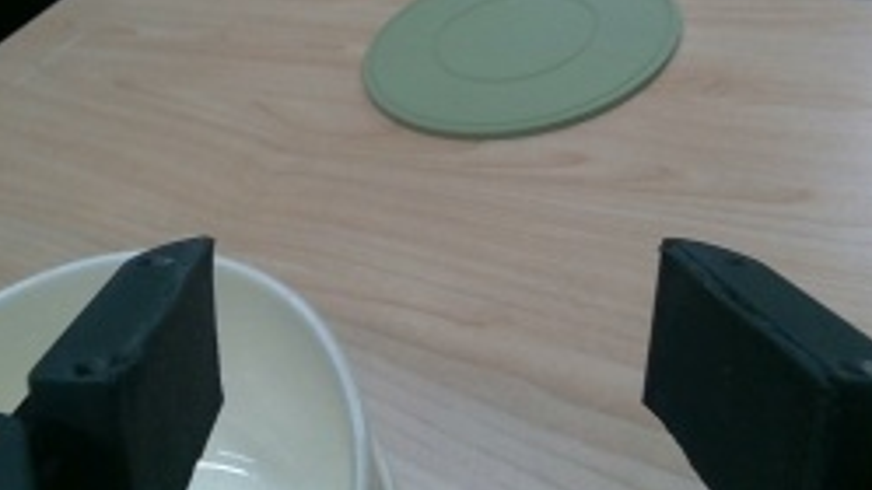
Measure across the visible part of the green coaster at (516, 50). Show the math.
True size ≈ 15.7 cm
Edge pixels: (369, 49), (674, 49)
Size in the image = 674 - 369 = 305 px
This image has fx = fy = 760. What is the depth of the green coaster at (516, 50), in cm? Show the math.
Depth = focal length · true size / size in the image = 760 · 15.7 / 305 = 39.1 cm
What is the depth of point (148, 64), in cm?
48.8
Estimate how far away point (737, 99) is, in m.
0.319
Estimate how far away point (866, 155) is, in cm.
27.9
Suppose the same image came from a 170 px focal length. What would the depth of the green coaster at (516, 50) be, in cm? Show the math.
Depth = focal length · true size / size in the image = 170 · 15.7 / 305 = 8.8 cm
